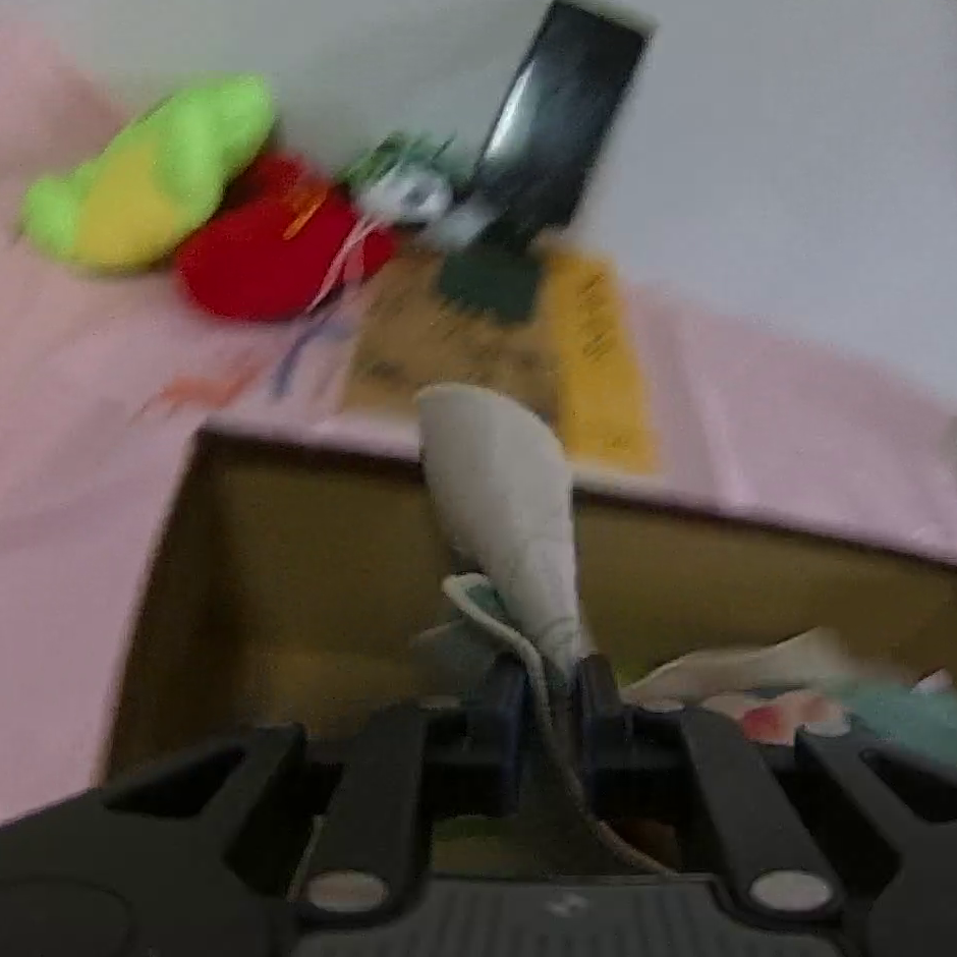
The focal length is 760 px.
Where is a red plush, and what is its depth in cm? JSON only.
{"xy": [275, 254], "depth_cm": 38.9}
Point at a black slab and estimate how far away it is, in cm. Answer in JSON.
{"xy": [560, 116], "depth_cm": 44.9}
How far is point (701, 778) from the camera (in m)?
0.082
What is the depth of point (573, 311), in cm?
51.3
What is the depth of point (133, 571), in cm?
27.2
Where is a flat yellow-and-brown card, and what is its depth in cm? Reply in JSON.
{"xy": [529, 350], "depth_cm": 46.1}
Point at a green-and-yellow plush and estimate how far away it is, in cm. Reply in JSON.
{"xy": [153, 172], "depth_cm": 33.8}
